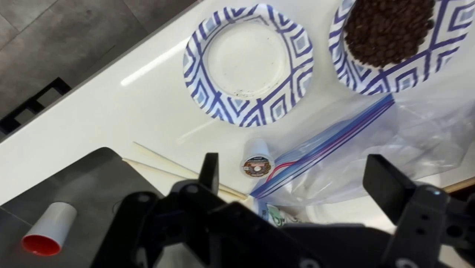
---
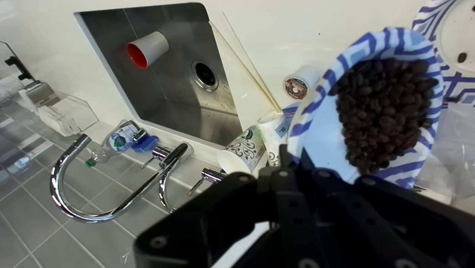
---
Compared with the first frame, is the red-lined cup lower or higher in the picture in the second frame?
higher
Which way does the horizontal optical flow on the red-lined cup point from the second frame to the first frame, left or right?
left
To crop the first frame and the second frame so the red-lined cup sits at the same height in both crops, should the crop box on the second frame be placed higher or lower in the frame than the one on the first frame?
higher
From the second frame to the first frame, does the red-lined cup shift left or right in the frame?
left
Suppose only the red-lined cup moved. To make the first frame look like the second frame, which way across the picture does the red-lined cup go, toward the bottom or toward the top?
toward the top
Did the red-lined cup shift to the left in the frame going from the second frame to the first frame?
yes
